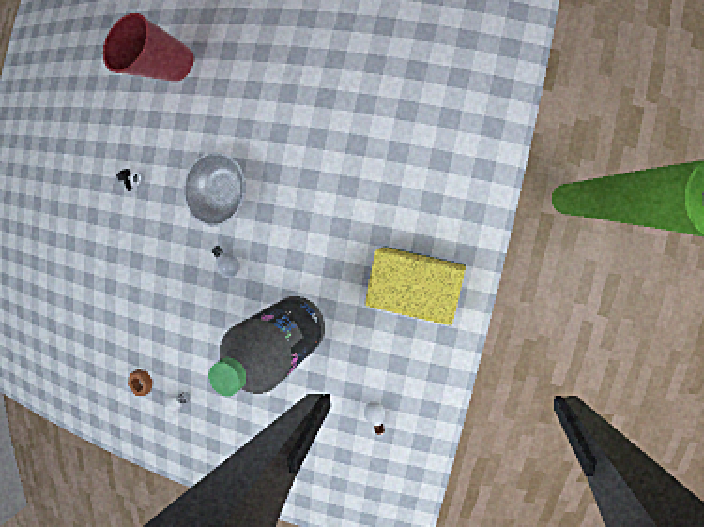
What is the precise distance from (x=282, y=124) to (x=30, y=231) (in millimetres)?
470

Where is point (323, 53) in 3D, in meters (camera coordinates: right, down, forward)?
(-0.039, -0.235, 0.497)

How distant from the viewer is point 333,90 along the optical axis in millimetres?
500

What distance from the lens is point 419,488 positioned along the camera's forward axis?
21.12 inches

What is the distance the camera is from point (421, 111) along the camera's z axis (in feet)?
1.57

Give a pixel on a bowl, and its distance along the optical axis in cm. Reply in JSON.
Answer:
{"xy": [214, 188], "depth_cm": 54.5}

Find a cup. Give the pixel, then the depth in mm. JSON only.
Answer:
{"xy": [154, 55], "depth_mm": 457}

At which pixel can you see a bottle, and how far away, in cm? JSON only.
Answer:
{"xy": [267, 347], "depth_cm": 41.0}

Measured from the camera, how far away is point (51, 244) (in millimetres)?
636

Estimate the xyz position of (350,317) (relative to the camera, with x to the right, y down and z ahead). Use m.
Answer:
(-0.002, 0.061, 0.528)

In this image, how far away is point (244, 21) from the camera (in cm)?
51.6

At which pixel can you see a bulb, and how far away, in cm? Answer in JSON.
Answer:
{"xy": [376, 417], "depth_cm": 51.1}

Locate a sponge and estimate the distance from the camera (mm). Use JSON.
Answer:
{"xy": [415, 286], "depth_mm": 466}

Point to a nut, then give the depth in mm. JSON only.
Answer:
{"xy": [143, 379], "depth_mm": 599}

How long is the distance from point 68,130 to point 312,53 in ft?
1.29

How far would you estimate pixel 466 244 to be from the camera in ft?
1.59

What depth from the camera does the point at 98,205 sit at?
60.1 centimetres

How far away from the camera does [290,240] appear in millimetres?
534

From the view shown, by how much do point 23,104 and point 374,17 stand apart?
0.59 meters
